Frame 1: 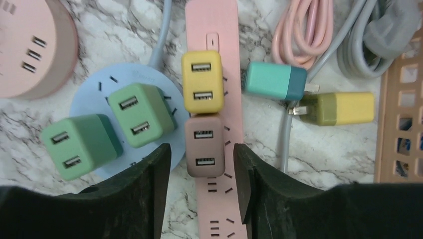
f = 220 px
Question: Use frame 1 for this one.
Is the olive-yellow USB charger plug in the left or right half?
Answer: right

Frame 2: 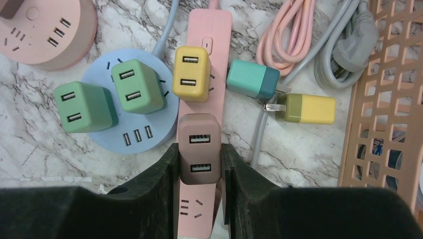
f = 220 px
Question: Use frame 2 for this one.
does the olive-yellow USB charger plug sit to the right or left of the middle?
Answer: right

